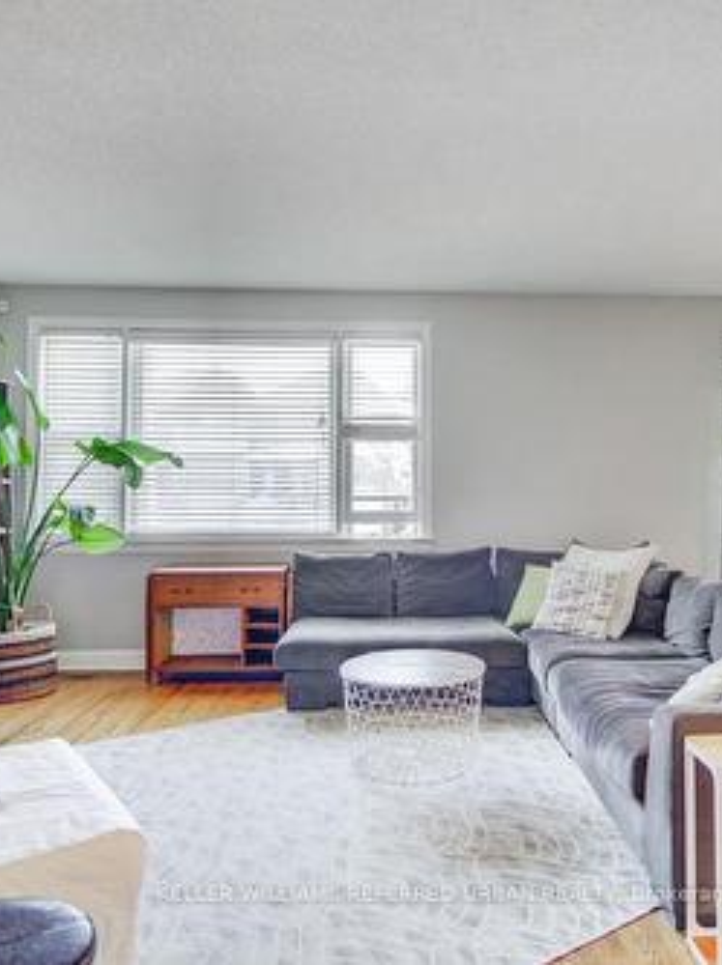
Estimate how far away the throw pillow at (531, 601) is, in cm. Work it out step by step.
Edges: (541, 565), (516, 630)
Actual size ≈ 41.5 cm
Size in pixels = √((541 - 516)² + (630 - 565)²) = 70 px
Focal length ≈ 730 px
Distance = focal length · actual size / size in pixels = 730 · 41.5 / 70 = 432.8 cm
